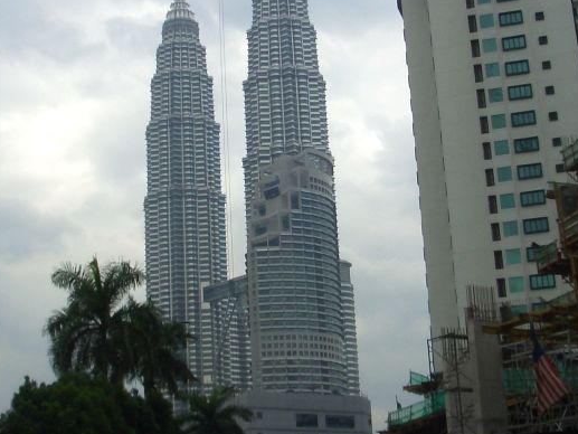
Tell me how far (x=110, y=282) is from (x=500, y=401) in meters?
20.3

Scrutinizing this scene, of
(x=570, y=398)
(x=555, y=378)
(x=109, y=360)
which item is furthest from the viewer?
(x=109, y=360)

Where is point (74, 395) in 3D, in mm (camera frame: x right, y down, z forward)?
(-9063, 7524, 47944)

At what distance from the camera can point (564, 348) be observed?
166ft

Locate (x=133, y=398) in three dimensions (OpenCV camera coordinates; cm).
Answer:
(-746, 872, 5455)

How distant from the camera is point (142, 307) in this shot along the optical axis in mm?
57238

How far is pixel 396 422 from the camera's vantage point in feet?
258

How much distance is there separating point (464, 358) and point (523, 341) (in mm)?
2842

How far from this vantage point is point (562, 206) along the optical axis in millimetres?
64151

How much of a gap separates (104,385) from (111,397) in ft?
3.21

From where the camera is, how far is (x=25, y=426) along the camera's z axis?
4680 cm

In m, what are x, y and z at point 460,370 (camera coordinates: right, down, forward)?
(7.95, 7.14, 52.97)

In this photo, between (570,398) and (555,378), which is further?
(570,398)

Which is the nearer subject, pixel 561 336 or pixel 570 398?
pixel 570 398

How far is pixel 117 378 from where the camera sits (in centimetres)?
5646

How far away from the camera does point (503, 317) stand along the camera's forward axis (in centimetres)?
6266

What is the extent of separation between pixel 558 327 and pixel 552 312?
2.68 m

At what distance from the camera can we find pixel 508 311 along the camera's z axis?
209 ft

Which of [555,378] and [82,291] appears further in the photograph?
[82,291]

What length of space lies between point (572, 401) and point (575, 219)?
18.9 metres

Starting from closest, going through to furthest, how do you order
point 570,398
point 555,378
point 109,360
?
point 555,378
point 570,398
point 109,360

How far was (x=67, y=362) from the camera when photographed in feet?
186

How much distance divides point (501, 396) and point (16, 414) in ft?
68.0
